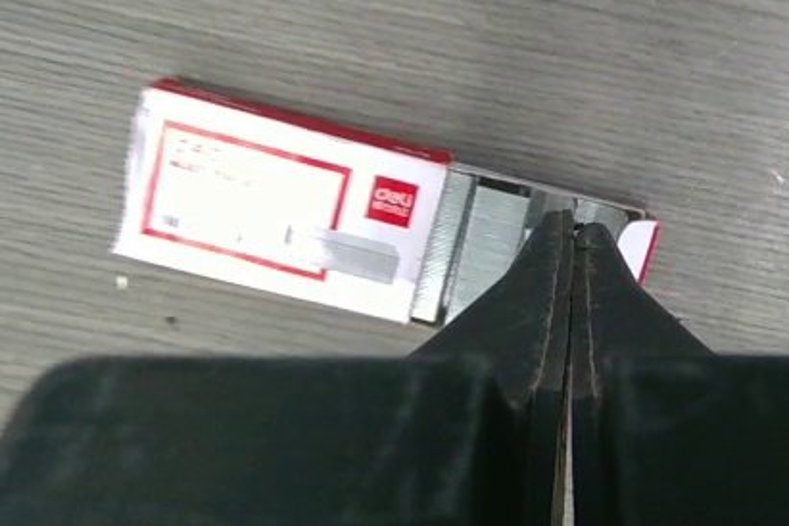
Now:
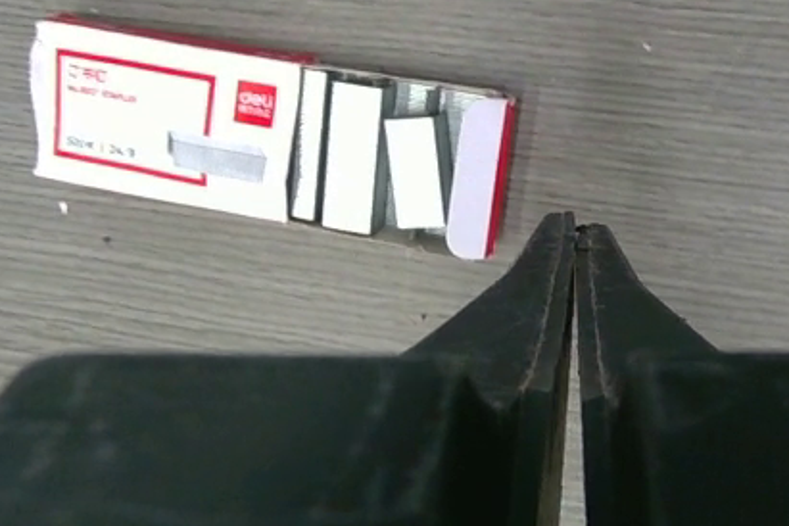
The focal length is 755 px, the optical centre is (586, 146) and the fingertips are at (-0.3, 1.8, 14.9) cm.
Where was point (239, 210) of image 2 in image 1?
[353, 307]
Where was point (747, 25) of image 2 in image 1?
out of view
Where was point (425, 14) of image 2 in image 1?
[569, 124]
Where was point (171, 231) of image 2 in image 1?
[255, 317]
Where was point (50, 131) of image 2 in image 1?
[141, 207]
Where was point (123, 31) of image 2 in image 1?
[245, 109]
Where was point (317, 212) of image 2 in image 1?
[440, 313]
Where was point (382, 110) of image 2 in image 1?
[525, 219]
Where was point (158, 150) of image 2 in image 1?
[272, 240]
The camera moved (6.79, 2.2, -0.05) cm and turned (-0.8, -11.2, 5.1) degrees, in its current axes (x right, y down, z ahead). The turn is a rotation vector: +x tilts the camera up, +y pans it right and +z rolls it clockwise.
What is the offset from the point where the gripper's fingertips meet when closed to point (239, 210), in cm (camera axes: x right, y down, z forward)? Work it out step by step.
In image 1: (353, 307)
Lens distortion: small
Without the rotation = (353, 307) rotated by (0.8, 11.2, -5.1) degrees = (521, 303)
Shift in x = 521 - 239 = 282 px
Pixels from centre = 521 - 586 = -65 px
Depth = (focal length * move right - pixels from centre * move ahead) / shift = (755 * 6.79 - (-65) * (-0.05)) / 282 = (5126.45 - 3.25) / 282 = 5123.2 / 282 = 18.2 cm
Right of the camera = (x - centre x) * depth / focal length = (239 - 586) * 18.2 / 755 = -8.4 cm
Down from the camera = (y - centre y) * depth / focal length = (210 - 146) * 18.2 / 755 = 1.5 cm
Offset = (right, down, depth) - fingertips = (-8.4, 1.5, 18.2) - (-0.3, 1.8, 14.9) = (-8.1, -0.3, 3.3) cm
Between the fingers? no
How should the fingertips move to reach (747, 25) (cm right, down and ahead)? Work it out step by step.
In image 1: out of view, so can't triangulate
Depth by eye: about 16.6 cm
Right of the camera = (x - centre x) * depth / focal length = (747 - 586) * 16.6 / 755 = 3.5 cm
Down from the camera = (y - centre y) * depth / focal length = (25 - 146) * 16.6 / 755 = -2.7 cm
Offset = (right, down, depth) - fingertips = (3.5, -2.7, 16.6) - (-0.3, 1.8, 14.9) = (3.8, -4.5, 1.7) cm
Between the fingers? no
